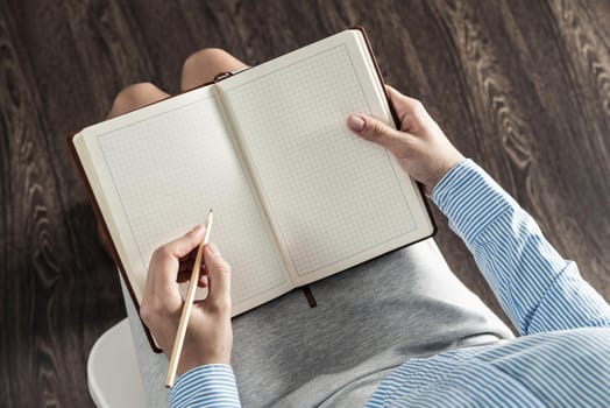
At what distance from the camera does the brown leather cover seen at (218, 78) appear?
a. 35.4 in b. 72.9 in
a. 35.4 in
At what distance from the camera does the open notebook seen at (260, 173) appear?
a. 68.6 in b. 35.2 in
b. 35.2 in
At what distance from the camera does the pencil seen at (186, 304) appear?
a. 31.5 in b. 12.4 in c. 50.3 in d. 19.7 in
a. 31.5 in
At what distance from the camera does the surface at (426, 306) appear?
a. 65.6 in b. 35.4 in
b. 35.4 in
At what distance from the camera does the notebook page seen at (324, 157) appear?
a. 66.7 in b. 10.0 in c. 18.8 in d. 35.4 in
d. 35.4 in
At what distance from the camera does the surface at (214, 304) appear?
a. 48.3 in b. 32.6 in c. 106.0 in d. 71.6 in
b. 32.6 in
